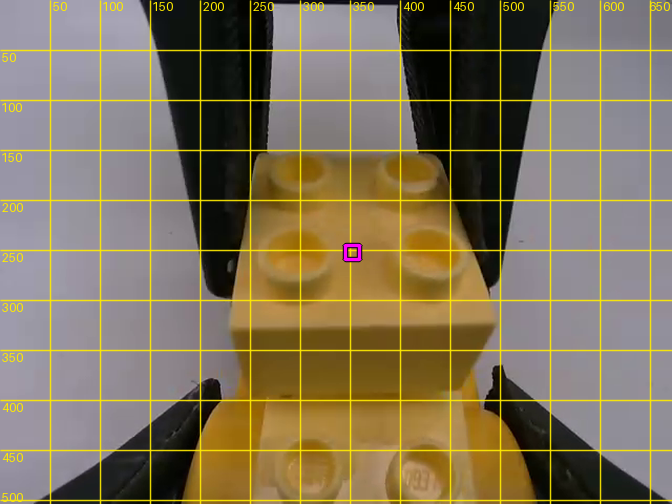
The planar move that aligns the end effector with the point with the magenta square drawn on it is 1 mm right and 48 mm up.
